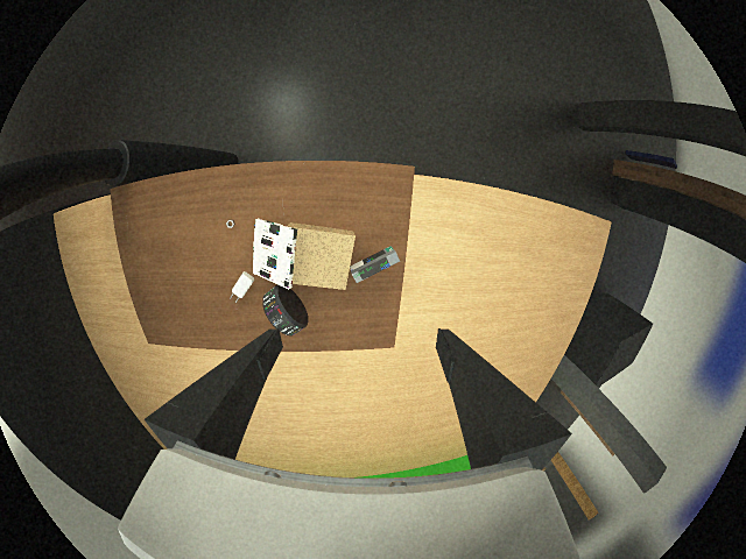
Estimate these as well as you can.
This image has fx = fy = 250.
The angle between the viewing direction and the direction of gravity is 26 deg.
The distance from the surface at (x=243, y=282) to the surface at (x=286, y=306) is 102 millimeters.
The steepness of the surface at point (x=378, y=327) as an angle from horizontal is 0 deg.
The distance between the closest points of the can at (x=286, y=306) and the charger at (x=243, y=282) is 33 millimeters.
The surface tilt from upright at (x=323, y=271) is 90 deg.
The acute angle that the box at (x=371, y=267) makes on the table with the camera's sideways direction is 25 deg.
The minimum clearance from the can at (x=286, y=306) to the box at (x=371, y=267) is 105 millimeters.
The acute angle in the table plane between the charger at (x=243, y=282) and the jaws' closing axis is 46 deg.
